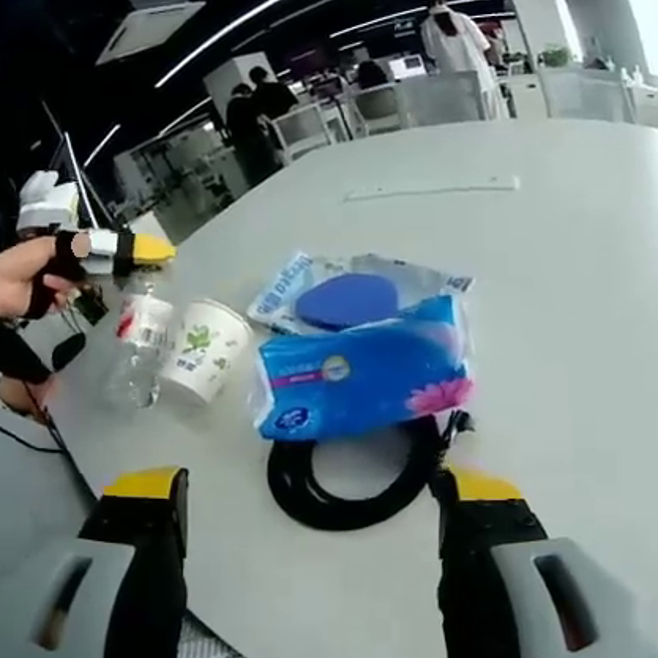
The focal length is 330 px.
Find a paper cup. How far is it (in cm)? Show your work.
Location: (210, 338)
Endpoints: (174, 335), (232, 367)
Size in pixels = √((232 − 174)² + (367 − 335)²) = 66 px
Physical size ≈ 5.9 cm
Distance = focal length × physical size / size in pixels = 330 × 5.9 / 66 = 29.5 cm
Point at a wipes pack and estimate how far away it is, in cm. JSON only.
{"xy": [365, 377], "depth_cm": 19.6}
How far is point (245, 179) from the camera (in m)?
3.768
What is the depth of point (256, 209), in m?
0.745
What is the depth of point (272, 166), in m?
3.324
